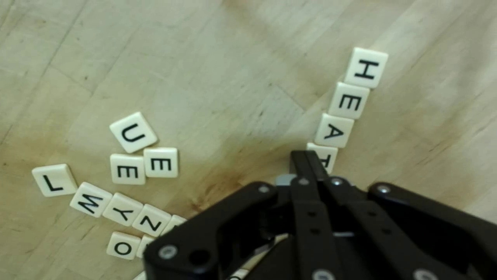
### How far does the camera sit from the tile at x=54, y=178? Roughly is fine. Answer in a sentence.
The tile at x=54, y=178 sits about 164 mm away.

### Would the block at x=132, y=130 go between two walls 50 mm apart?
yes

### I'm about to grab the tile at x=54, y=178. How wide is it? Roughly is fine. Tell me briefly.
About 20 mm.

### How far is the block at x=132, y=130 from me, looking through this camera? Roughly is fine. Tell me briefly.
Depth: 155 mm.

